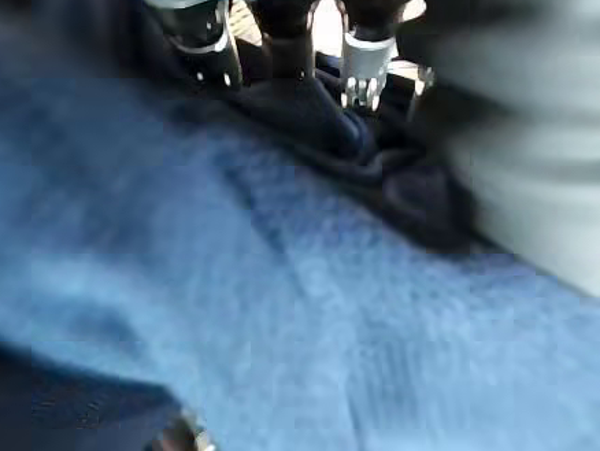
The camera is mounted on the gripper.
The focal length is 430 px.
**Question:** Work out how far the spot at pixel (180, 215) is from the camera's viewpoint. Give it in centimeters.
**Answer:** Around 7.0 cm

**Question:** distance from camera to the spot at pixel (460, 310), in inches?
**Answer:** Around 2.7 in

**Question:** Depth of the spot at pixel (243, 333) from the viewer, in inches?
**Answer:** Around 2.7 in

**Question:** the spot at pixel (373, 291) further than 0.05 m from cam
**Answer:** Yes

